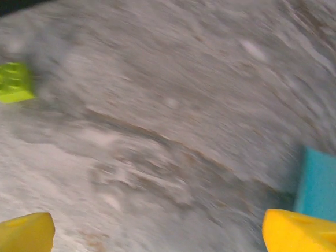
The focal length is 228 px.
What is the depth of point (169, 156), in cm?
22.9
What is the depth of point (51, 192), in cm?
21.7
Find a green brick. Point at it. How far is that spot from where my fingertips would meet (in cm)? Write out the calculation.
Where the fingertips would meet: at (156, 223), depth ~ 9.3 cm
Green brick: at (10, 82), depth ~ 21.2 cm
Forward = object depth - fingertip depth = 21.2 - 9.3 = 11.9 cm
Right of the fingertips ~ -13.6 cm
Down from the fingertips ~ -8.8 cm
Total distance = sqrt(forward**2 + right**2 + down**2) = sqrt(11.9**2 + (-13.6)**2 + (-8.8)**2) = 20.1 cm
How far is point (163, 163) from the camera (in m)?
0.228
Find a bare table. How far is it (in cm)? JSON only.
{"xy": [157, 144], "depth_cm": 23.1}
